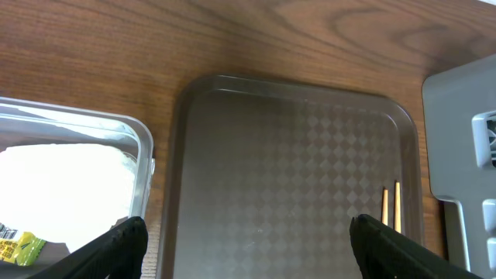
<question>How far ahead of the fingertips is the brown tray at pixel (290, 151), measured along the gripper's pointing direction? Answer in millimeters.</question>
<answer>181</answer>
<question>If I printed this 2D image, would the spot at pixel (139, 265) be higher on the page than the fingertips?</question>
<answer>no</answer>
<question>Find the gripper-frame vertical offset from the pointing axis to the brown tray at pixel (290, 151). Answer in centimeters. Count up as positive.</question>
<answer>-6.6</answer>
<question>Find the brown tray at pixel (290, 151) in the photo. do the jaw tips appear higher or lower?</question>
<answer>lower</answer>
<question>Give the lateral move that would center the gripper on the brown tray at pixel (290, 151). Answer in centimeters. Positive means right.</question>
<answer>+4.6</answer>
